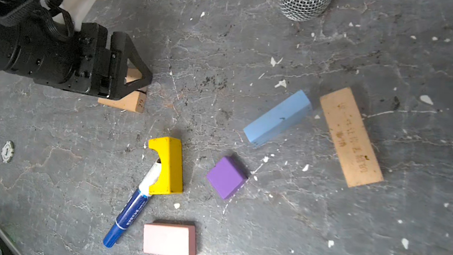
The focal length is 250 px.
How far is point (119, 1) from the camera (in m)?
0.395
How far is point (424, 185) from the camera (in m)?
0.191
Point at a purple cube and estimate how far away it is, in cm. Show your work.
Position in the image: (225, 178)
Edges: (215, 165), (236, 190)
Apparent size = sqrt((236 - 215)^2 + (190 - 165)^2) = 33 px
Actual size: about 3.2 cm
Distance from the camera = focal length * actual size / apparent size = 250 * 3.2 / 33 = 24.2 cm
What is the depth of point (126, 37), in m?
0.263
